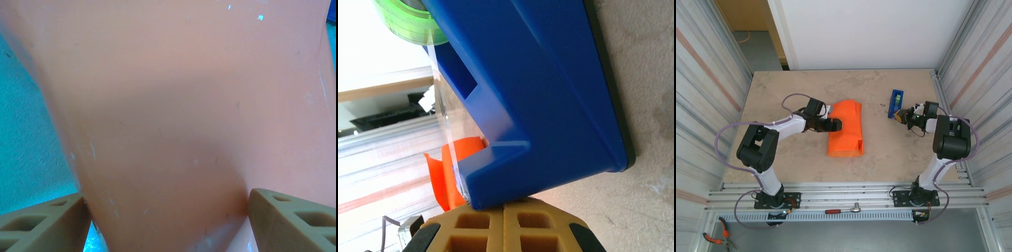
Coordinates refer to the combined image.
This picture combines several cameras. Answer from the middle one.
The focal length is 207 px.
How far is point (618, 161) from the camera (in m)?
0.080
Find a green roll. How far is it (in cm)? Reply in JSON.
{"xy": [406, 21], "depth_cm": 7.8}
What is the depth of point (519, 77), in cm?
7.1
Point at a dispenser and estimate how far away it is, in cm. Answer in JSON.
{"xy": [538, 94], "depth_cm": 7.2}
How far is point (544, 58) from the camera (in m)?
0.073
